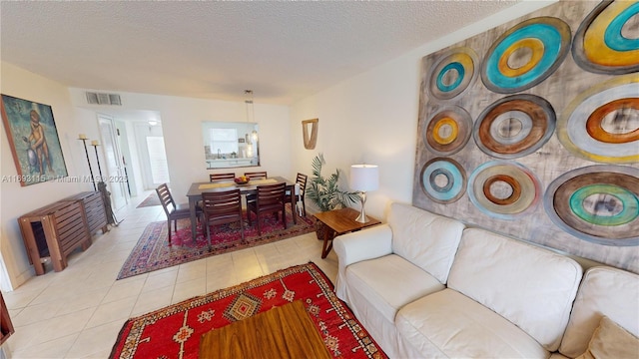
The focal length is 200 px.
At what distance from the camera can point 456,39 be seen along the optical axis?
1.70 metres

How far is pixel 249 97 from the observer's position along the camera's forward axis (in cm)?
389

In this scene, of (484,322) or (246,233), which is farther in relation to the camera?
(246,233)

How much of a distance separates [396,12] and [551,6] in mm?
875

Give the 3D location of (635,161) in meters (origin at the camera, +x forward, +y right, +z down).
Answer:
(1.02, 1.58, -0.09)

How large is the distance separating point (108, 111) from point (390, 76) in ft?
15.7

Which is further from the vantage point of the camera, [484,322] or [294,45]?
[294,45]

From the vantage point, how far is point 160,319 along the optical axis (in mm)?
1701

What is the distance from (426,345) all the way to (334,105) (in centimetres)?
300

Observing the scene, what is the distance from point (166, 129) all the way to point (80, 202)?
178 cm

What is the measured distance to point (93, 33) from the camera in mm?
1640

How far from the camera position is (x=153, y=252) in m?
2.74

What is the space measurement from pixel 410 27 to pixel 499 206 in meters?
1.55

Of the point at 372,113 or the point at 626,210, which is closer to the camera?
the point at 626,210

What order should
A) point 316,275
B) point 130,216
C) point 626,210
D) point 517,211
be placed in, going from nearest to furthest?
point 626,210 → point 517,211 → point 316,275 → point 130,216

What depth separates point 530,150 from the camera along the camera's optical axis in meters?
1.34

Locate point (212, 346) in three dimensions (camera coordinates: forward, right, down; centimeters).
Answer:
(109, -57, 89)

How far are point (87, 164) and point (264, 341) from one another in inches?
176

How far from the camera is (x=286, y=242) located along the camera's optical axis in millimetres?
2986

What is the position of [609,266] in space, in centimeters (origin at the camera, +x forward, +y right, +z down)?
(109, 156, 47)

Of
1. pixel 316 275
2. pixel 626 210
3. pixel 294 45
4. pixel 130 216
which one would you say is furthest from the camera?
pixel 130 216

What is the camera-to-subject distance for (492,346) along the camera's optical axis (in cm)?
102

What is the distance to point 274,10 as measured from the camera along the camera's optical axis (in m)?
1.38
